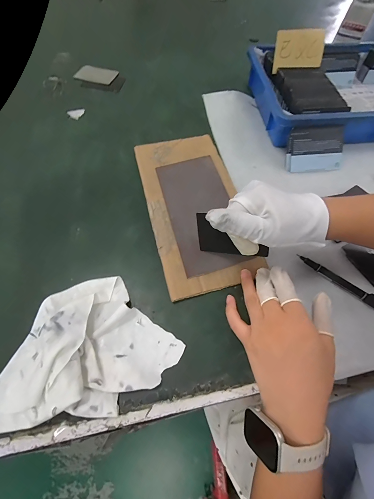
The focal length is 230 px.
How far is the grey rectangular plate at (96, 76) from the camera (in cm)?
51.7
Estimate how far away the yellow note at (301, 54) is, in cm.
43.6
